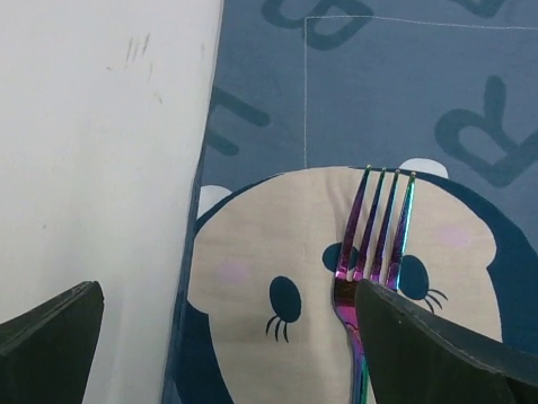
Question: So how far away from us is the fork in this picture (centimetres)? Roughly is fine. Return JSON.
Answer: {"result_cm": 18}

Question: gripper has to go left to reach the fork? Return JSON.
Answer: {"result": false}

